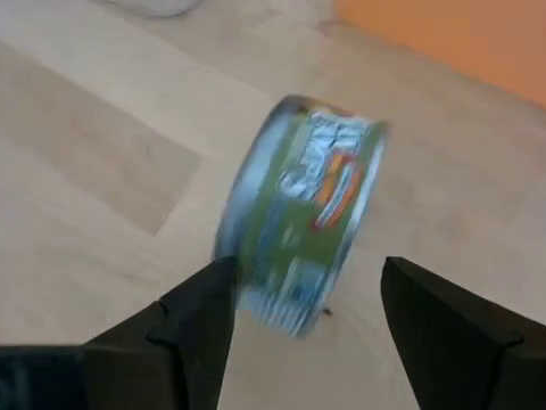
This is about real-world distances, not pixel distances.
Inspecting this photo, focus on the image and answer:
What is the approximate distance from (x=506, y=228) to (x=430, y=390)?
0.431 feet

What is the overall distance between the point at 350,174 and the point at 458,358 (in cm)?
5.0

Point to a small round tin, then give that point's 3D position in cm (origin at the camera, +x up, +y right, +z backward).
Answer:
[297,216], at (-0.3, 0.6, -9.8)

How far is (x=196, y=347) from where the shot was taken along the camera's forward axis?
0.224 feet

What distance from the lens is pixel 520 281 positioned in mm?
173

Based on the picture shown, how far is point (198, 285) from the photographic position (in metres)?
0.083

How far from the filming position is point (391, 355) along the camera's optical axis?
170mm

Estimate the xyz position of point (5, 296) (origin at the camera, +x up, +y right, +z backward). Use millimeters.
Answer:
(-47, -137, -186)

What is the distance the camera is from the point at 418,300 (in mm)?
82

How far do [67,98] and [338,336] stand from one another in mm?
193

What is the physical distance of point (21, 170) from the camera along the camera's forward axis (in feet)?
0.652

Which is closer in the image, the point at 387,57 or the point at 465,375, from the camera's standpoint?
the point at 465,375

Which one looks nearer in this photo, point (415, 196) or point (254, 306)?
point (254, 306)

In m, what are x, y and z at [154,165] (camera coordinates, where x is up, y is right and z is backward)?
(0.021, -0.063, -0.195)

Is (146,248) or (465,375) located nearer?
(465,375)

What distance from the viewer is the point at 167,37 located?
21.0 cm

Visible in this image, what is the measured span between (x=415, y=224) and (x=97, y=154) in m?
0.170

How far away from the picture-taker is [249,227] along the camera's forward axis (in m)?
0.102
